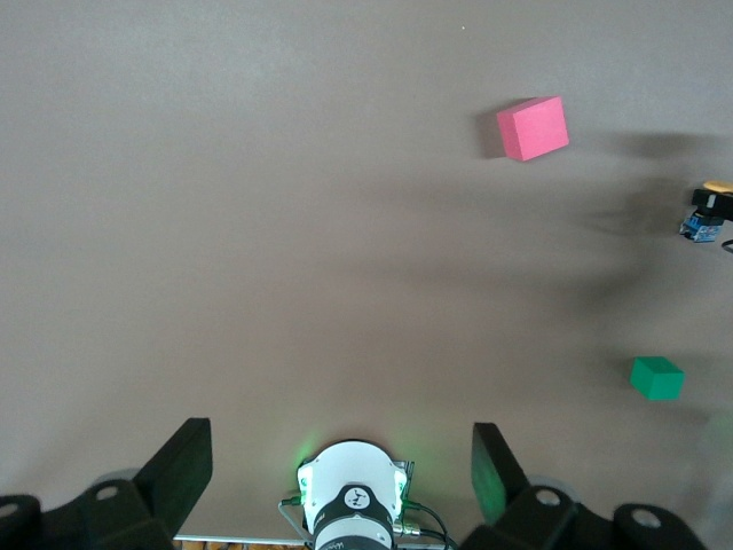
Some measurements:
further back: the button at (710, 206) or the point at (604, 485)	point at (604, 485)
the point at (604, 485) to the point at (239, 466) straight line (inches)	26.1
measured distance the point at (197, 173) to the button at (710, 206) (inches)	27.0
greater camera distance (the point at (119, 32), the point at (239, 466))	point at (239, 466)
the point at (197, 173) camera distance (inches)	23.1
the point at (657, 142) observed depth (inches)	23.8
